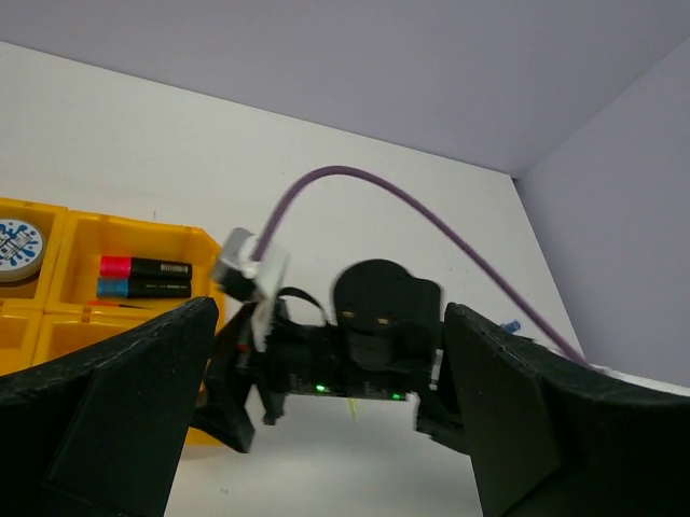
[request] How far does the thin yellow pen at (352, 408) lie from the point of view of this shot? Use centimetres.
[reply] about 56.5 cm
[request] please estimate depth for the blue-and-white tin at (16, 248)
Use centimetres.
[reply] about 41.2 cm
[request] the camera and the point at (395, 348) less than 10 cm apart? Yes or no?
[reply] no
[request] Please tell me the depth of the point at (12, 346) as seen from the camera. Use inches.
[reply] about 16.7 in
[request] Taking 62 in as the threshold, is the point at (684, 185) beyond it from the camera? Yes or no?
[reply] no
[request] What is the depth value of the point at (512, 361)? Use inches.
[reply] about 3.5 in
